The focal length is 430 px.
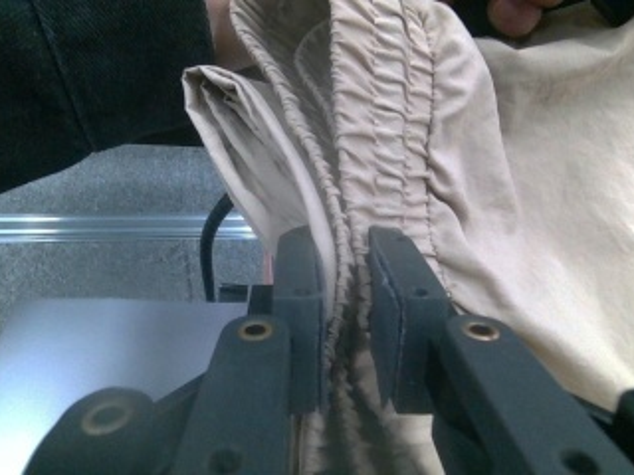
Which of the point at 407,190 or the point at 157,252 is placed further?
the point at 157,252

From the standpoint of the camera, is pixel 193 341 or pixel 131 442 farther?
pixel 193 341

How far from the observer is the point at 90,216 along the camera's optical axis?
1.098 meters

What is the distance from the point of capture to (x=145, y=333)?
0.216 meters

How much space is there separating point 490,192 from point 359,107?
2.45 inches

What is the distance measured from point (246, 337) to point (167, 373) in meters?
0.160

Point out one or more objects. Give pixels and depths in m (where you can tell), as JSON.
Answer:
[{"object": "ruched waistband", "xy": [379, 119], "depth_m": 0.126}, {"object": "cloth", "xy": [577, 198]}]

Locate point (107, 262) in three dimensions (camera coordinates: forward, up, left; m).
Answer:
(1.025, -0.060, 0.507)

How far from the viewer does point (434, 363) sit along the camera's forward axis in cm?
7.5

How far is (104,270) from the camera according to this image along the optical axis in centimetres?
100.7

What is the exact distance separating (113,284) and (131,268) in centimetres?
5.8

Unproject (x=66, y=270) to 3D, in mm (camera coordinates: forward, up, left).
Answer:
(986, -77, 588)

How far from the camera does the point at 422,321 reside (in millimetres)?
76

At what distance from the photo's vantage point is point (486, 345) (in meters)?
0.067

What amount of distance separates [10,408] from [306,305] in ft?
0.585

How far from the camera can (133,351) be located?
0.209 metres

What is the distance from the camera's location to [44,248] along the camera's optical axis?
101.3 centimetres
